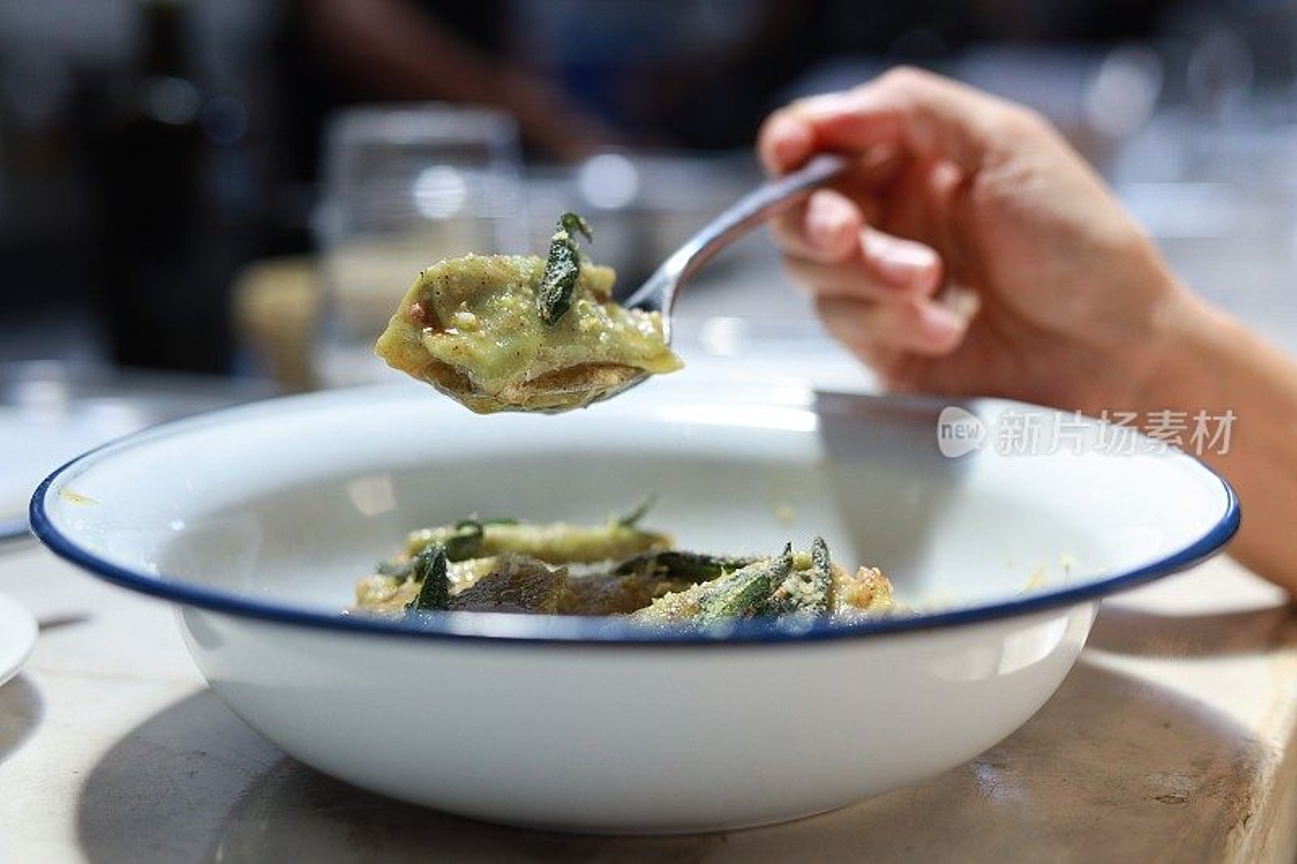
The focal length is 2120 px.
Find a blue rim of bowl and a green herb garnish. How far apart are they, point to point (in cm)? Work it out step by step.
Blue rim of bowl: at (589, 623), depth ≈ 35.4 cm
Green herb garnish: at (561, 268), depth ≈ 45.9 cm
Offset in the image plane ≈ 6.8 cm
Depth offset = 45.9 − 35.4 = 10.5 cm
Total distance = √(offset in the image plane² + depth offset²) = √(6.8² + 10.5²) = 12.5 cm
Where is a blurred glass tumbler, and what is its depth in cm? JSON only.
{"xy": [404, 214], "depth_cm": 82.8}
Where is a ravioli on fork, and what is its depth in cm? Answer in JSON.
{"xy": [524, 331], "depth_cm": 45.5}
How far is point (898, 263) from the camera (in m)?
0.604
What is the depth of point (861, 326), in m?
0.626
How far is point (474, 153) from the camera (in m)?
0.895
